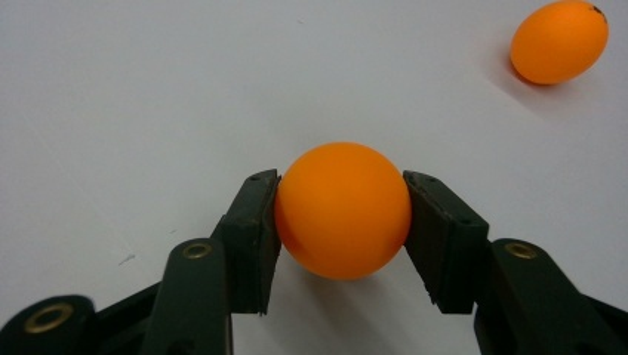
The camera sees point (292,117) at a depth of 16 centimetres.
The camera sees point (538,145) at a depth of 16 centimetres.
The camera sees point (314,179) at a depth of 8 centimetres.
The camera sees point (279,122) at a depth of 16 centimetres.
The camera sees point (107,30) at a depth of 17 centimetres.
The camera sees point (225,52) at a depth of 17 centimetres.
